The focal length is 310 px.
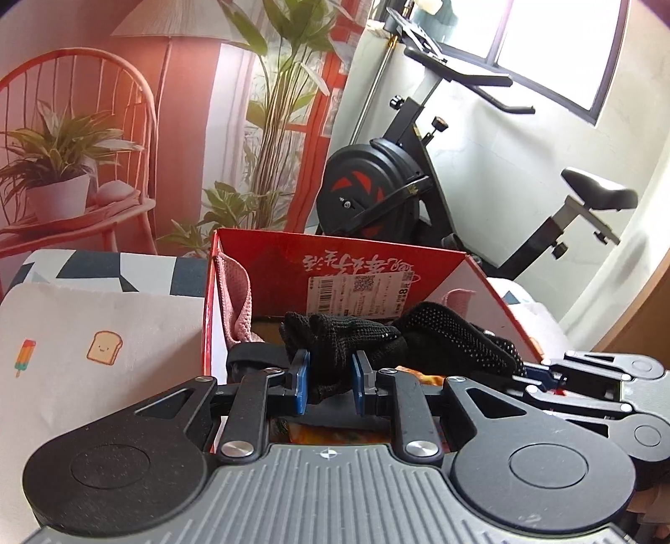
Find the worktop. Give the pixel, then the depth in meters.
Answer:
(104, 317), 0.311 meters

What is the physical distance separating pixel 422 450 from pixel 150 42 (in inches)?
25.63

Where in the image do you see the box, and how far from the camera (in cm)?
(418, 263), 36.9 cm

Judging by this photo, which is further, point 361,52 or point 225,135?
point 361,52

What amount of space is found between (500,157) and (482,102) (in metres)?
0.229

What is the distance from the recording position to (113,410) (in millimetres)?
236

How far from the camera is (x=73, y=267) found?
1.160 feet

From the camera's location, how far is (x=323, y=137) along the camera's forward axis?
81.6 cm

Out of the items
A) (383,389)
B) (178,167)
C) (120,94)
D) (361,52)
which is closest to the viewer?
(383,389)

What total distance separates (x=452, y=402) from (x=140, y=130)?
653 mm

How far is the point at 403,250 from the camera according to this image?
351 mm

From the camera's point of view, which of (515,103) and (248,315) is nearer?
(248,315)

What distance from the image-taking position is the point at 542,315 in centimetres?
56.4

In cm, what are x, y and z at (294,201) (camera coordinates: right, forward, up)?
(-10.3, 90.5, 24.0)

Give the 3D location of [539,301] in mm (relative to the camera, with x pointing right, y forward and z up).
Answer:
(826, 1025, -73)

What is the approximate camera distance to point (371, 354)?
163 millimetres

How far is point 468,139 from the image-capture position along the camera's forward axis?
1.048m

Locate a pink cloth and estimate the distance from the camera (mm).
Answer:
(238,301), 266 mm

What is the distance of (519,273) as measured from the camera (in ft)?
2.680

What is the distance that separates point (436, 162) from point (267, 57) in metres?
0.865
